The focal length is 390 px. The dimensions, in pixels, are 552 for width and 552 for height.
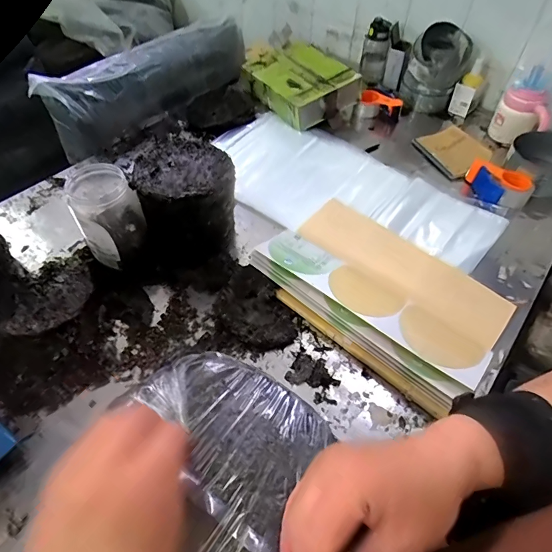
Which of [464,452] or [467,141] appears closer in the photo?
[464,452]

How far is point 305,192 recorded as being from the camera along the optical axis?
1156 mm

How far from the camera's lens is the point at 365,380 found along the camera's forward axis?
0.728 metres

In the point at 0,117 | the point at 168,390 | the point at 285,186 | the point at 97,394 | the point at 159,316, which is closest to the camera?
the point at 168,390

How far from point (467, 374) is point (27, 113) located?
185.2cm

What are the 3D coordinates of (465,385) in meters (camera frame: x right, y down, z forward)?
(0.316, 0.183, 0.650)

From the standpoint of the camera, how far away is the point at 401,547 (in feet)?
0.669

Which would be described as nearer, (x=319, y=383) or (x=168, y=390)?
(x=168, y=390)

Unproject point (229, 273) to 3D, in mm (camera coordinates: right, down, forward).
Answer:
(-105, -7, 884)

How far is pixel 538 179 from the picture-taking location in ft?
3.453

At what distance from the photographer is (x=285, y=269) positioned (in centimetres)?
80.7

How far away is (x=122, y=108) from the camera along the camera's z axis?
1134 millimetres

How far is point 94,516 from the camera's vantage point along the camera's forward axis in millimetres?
190

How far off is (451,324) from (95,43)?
1709mm

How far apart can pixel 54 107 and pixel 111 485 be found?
1.160 metres

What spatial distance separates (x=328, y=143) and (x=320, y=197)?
0.557 ft

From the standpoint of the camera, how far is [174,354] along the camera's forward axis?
0.752 m

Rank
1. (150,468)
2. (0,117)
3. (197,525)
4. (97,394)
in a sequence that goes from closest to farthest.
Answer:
(150,468) < (197,525) < (97,394) < (0,117)

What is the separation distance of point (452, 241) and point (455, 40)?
676 mm

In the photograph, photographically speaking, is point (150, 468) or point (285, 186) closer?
point (150, 468)

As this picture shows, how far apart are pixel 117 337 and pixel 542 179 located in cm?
113.6

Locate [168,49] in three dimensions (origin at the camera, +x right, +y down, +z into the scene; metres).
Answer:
(-0.326, -0.688, 1.183)

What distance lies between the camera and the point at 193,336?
775 mm
